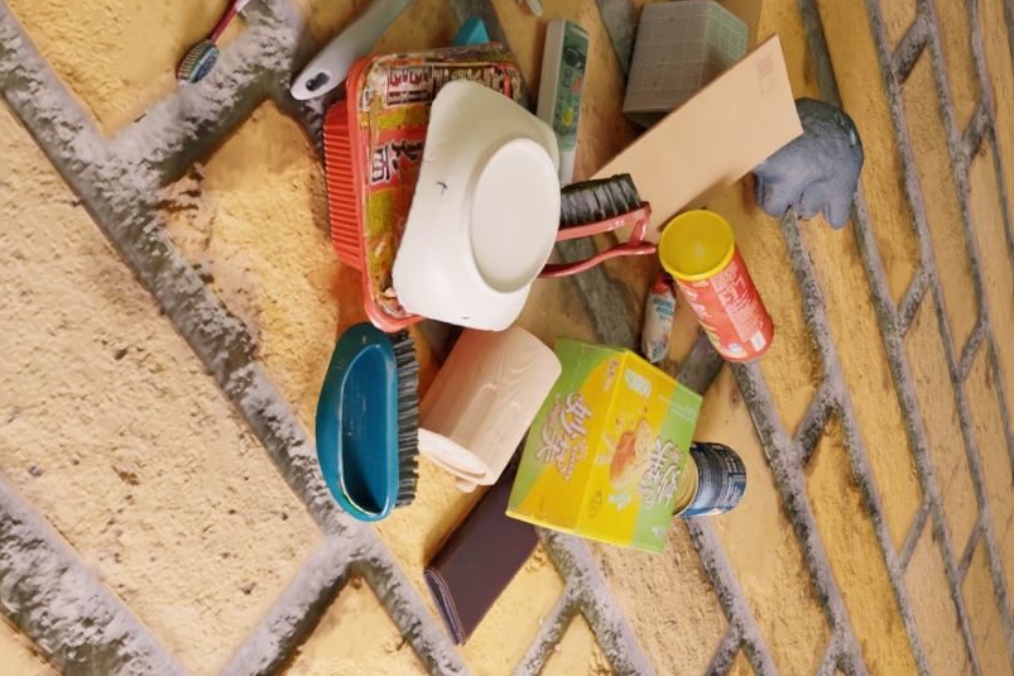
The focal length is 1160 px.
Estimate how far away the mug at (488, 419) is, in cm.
90.8
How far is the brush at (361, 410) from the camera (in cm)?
81.0
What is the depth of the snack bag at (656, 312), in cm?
113.5
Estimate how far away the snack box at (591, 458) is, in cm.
102.6
